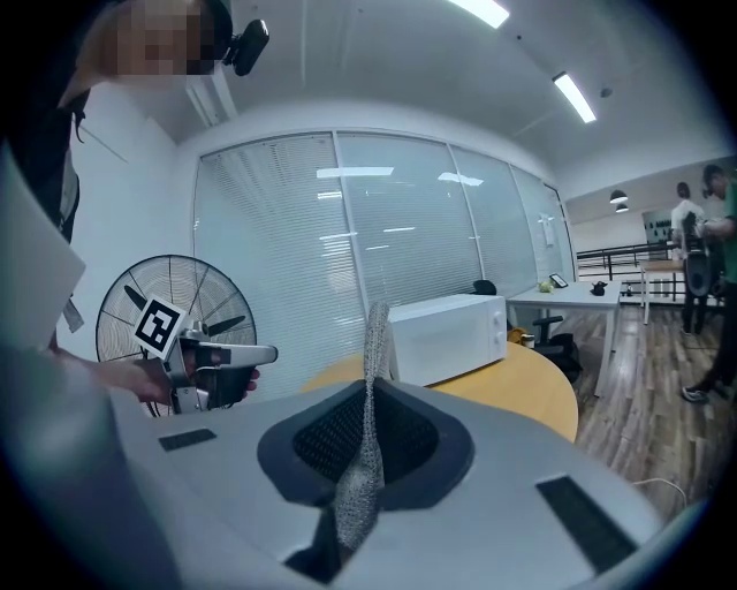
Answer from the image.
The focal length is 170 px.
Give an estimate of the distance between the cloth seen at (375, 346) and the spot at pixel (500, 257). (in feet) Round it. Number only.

6

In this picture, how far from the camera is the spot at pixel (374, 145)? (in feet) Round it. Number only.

4

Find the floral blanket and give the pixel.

no floral blanket visible

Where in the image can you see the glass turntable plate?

glass turntable plate not found

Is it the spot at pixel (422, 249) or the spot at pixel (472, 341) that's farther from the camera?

spot at pixel (422, 249)

